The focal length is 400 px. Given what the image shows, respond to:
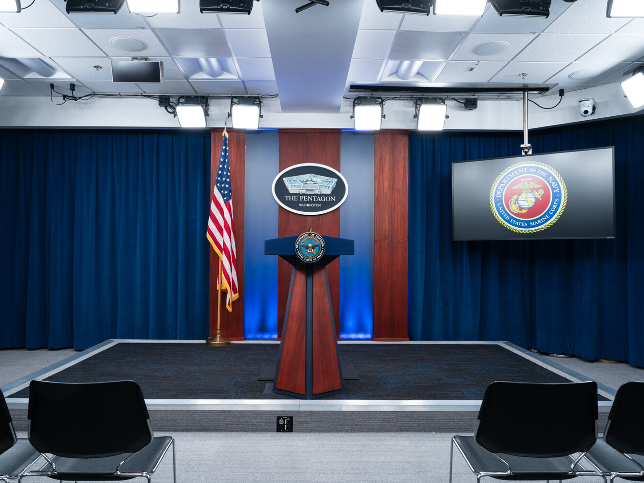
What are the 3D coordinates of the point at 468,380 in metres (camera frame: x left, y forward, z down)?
(-1.22, 3.35, 1.16)

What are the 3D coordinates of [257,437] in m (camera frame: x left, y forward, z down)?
(0.43, 2.69, 1.32)

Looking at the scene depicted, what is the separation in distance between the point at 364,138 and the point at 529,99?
2078 millimetres

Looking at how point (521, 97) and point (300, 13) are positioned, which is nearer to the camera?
point (300, 13)

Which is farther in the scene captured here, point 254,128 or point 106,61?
point 254,128

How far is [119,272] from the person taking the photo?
517cm

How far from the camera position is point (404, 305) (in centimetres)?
521

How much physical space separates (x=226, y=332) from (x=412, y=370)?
250cm

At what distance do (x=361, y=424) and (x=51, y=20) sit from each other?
13.3 feet

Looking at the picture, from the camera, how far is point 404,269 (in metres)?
5.23

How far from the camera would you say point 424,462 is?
2419 mm

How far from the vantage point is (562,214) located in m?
4.55

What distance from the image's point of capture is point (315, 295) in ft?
9.34

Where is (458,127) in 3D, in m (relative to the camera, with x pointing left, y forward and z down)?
(-1.76, 5.24, -1.48)

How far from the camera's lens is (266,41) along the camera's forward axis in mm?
3665

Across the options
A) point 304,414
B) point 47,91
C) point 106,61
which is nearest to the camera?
point 304,414

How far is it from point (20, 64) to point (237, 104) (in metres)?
2.28

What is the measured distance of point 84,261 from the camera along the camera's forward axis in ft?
16.9

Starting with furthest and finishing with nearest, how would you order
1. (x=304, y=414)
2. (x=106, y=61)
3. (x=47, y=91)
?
(x=47, y=91) → (x=106, y=61) → (x=304, y=414)

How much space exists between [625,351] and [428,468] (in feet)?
12.5

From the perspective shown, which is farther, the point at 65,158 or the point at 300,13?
the point at 65,158

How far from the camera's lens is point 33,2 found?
3.02 m

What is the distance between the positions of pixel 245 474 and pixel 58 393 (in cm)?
116
